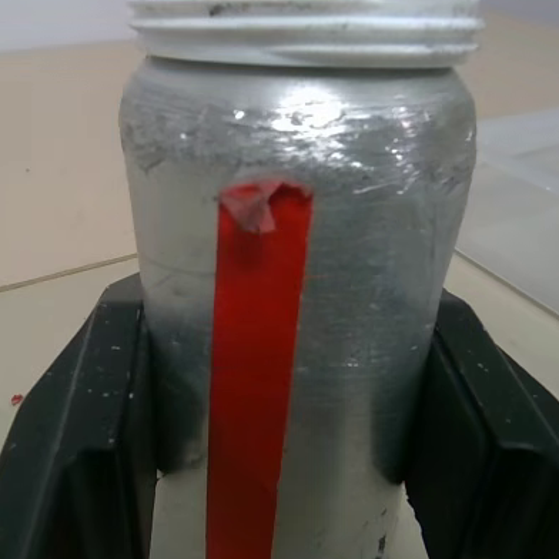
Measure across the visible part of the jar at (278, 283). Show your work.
True span ≈ 3.7 cm
Edge pixels: (141, 278), (441, 291)
Apparent span = √((441 − 141)² + (291 − 278)²) = 300 px
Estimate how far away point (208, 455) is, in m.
0.07
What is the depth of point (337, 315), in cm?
6.2
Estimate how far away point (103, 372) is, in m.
0.07
